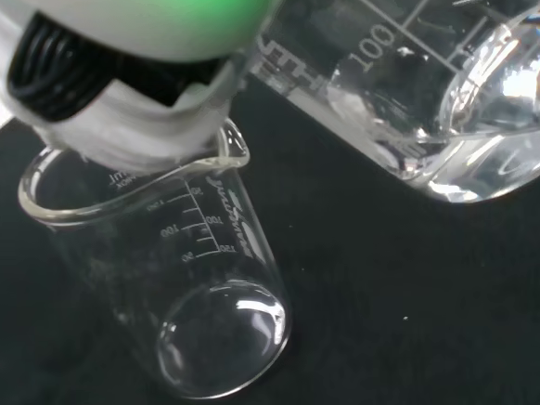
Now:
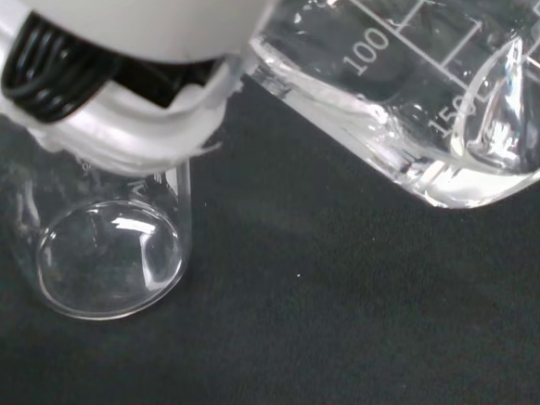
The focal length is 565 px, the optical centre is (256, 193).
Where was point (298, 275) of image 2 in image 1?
[404, 318]
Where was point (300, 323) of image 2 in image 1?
[414, 367]
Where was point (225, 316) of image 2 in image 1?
[335, 373]
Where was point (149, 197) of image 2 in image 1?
[246, 274]
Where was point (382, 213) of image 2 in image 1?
[486, 238]
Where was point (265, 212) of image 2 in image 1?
[362, 264]
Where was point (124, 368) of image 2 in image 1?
out of view
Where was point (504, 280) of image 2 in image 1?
out of view
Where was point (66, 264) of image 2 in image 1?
[185, 351]
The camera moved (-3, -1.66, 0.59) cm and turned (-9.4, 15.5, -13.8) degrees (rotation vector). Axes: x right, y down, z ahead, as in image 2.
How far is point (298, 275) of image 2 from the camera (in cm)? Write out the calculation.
Match in image 1: (404, 318)
Lens distortion: small
Without the rotation = (404, 318) rotated by (9.4, -15.5, 13.8) degrees = (226, 234)
Parallax in x = 226 - 298 = -72 px
Pixels from centre = 226 - 256 = -30 px
Depth = (focal length · move right - pixels from centre · move ahead) / parallax = (565 · (-3) - (-30) · 0.59) / (-72) = (-1695 - (-17.7)) / (-72) = -1677.3 / (-72) = 23.3 cm
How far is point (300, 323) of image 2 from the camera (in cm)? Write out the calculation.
Match in image 1: (414, 367)
Lens distortion: small
Without the rotation = (414, 367) rotated by (9.4, -15.5, 13.8) degrees = (224, 279)
Parallax in x = 224 - 300 = -76 px
Pixels from centre = 224 - 256 = -32 px
Depth = (focal length · move right - pixels from centre · move ahead) / parallax = (565 · (-3) - (-32) · 0.59) / (-76) = (-1695 - (-18.88)) / (-76) = -1676.12 / (-76) = 22.1 cm
